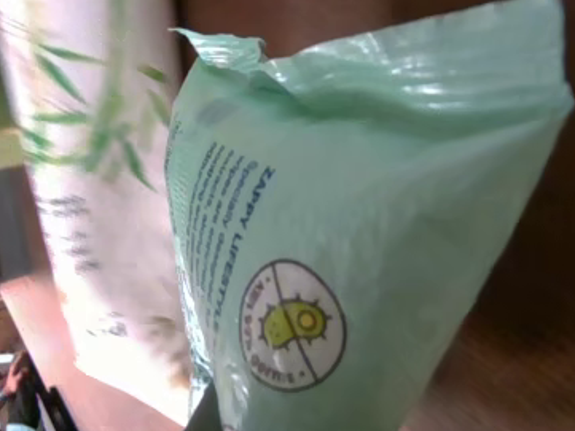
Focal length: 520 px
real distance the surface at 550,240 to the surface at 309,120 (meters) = 0.047
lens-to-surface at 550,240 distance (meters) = 0.087
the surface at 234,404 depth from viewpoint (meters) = 0.069
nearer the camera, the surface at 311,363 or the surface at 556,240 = surface at 311,363
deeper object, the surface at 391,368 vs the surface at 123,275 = surface at 123,275
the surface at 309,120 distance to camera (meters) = 0.075
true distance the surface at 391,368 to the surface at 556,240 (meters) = 0.042
